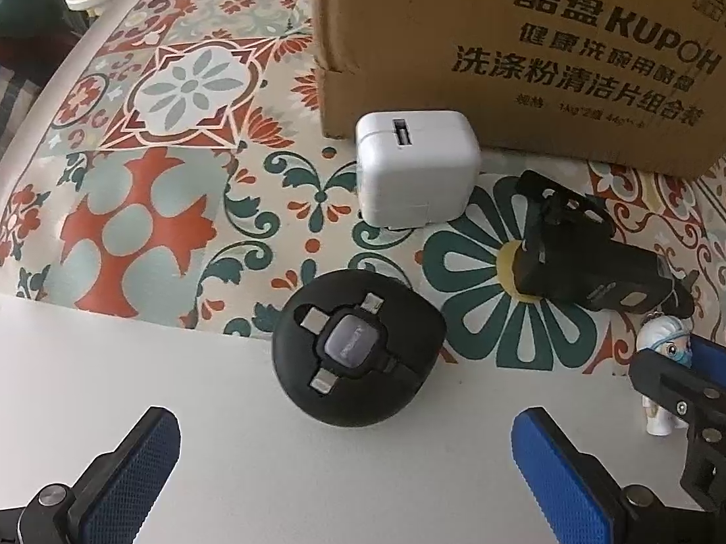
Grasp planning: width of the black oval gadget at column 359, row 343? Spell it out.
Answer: Five centimetres
